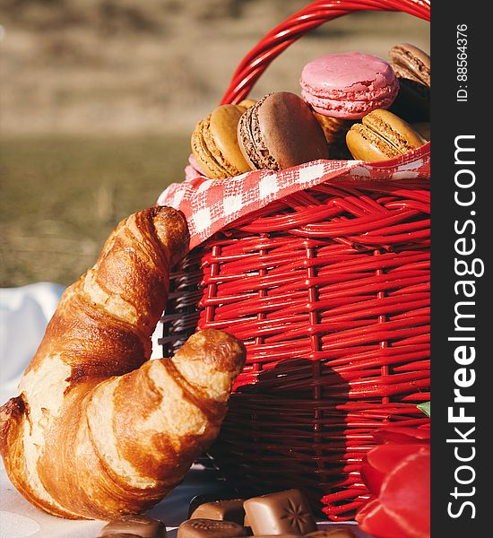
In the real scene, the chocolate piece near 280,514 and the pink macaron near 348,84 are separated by 0.204 metres, point to point.
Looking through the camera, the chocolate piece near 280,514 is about 0.473 metres away.
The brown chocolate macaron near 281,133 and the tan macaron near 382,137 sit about 0.047 metres from each other.
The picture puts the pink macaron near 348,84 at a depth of 0.534 metres.
